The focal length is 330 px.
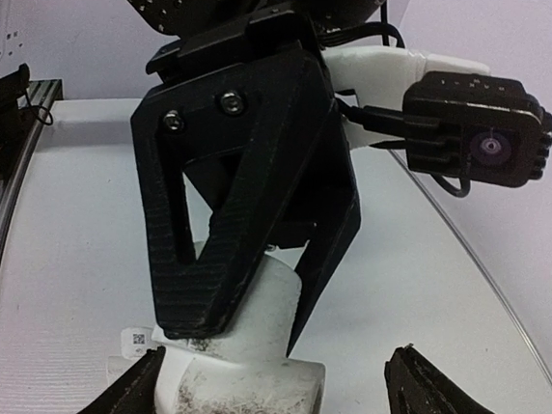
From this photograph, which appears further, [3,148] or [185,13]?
[3,148]

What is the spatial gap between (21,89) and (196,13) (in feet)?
1.300

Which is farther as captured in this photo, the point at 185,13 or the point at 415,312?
the point at 415,312

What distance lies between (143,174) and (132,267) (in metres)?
0.302

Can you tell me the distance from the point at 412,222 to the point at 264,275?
0.520 m

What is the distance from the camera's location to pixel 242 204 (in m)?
0.077

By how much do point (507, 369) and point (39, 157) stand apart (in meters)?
0.779

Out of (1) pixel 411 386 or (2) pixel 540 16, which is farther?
(2) pixel 540 16

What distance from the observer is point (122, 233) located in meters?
0.386

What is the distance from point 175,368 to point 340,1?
164 millimetres

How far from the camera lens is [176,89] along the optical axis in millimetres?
104

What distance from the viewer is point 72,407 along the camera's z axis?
0.228 metres

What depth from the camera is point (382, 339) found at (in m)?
0.366

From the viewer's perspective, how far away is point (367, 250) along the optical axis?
468 mm

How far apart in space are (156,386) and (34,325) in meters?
0.304

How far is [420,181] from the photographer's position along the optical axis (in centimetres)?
67.3

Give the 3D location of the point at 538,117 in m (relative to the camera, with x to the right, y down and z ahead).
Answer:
(0.081, -0.027, 0.078)

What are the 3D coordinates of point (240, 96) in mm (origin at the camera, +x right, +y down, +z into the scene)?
(-10, -32, 92)

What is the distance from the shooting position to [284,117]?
83 millimetres

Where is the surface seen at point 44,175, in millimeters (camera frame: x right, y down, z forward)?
(-345, -46, 413)

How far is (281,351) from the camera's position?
78 millimetres

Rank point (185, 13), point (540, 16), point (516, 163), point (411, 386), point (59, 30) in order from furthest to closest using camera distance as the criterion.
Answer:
point (59, 30) → point (540, 16) → point (185, 13) → point (516, 163) → point (411, 386)

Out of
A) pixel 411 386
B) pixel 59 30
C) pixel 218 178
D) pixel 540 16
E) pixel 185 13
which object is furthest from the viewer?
pixel 59 30
